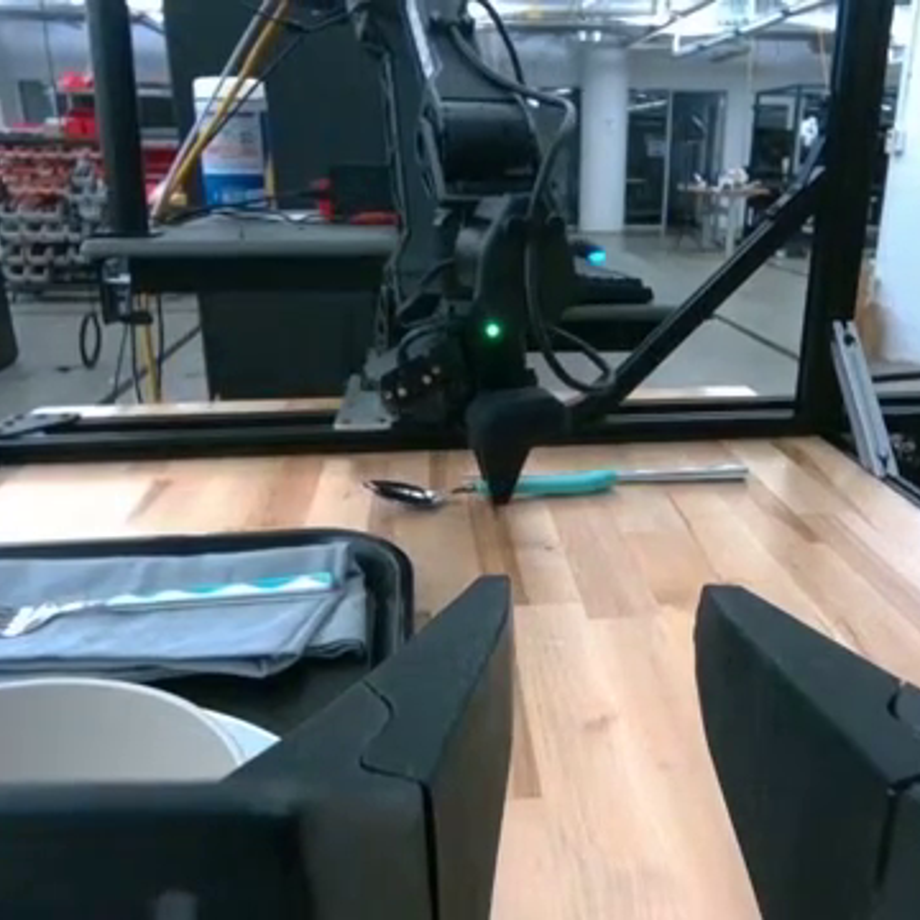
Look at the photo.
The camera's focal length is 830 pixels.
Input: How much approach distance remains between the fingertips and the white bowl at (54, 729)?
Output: 13.5 centimeters
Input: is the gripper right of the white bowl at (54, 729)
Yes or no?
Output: Yes
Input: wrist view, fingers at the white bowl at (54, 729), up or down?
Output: Down
